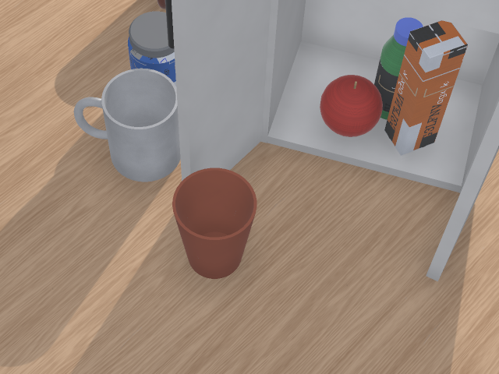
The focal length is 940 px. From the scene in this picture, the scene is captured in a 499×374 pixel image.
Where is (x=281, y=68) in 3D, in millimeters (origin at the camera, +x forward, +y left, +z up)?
(1043, -35, 132)

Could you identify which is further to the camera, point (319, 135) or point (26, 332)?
point (319, 135)

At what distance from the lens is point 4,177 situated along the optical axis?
1.060 metres

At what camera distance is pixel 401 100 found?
40.21 inches

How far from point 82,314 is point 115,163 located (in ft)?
0.596

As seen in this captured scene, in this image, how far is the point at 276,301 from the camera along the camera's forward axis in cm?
98.7

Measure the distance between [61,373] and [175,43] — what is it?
355 millimetres

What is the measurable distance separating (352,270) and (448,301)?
0.107m

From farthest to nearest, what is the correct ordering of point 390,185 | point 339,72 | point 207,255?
point 339,72, point 390,185, point 207,255

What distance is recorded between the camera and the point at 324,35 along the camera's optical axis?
3.748 feet

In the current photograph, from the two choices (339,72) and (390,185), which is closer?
(390,185)

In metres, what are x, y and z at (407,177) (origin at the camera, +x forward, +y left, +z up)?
(1.071, -0.181, 0.011)

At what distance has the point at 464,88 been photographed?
1131mm

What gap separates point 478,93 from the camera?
1127 mm

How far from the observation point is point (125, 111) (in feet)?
3.505

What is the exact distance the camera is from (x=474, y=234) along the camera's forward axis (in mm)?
1038

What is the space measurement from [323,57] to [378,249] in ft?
0.872
